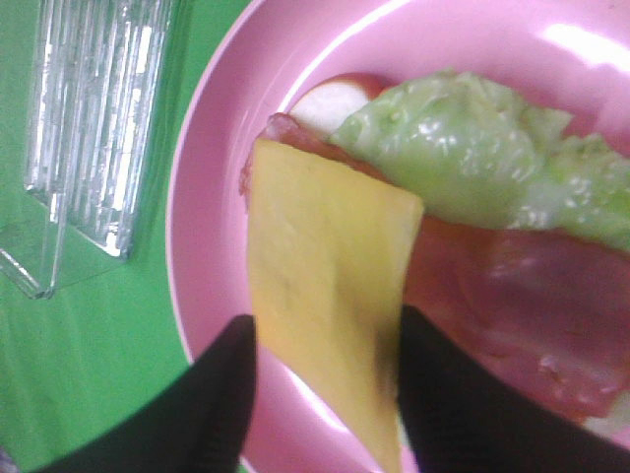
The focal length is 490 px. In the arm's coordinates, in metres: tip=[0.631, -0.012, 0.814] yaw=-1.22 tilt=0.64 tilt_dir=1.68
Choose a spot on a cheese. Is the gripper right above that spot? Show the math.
Cheese: at (320, 296)
Going straight down, the gripper lands at: (344, 328)
Offset right in the picture ≈ -0.012 m
Offset up in the picture ≈ 0.004 m
Picture right, in the arm's axes = (cos(yaw), sin(yaw)) = (cos(-1.22), sin(-1.22)) = (0.344, -0.939)
Picture up, in the arm's axes = (-sin(yaw), cos(yaw)) = (0.939, 0.344)
Move = offset right × picture right + offset up × picture up = -0.012 × (0.344, -0.939) + 0.004 × (0.939, 0.344) = (0.000, 0.013) m
New position = tip + move = (0.631, -0.012) + (0.000, 0.013) = (0.631, 0.001) m
Distance to move = √(0.000² + 0.013²) = 0.013 m
Lined up (within 0.02 m)? 0.013 < 0.02, so yes
